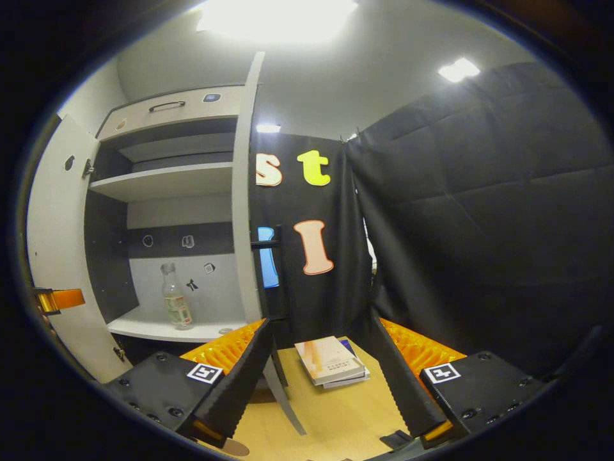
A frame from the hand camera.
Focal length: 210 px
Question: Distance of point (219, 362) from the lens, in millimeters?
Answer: 76

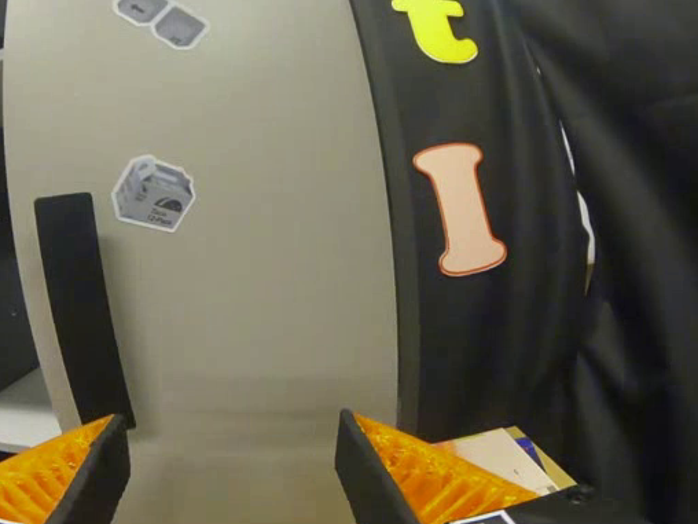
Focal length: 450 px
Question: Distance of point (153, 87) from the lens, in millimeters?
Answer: 255

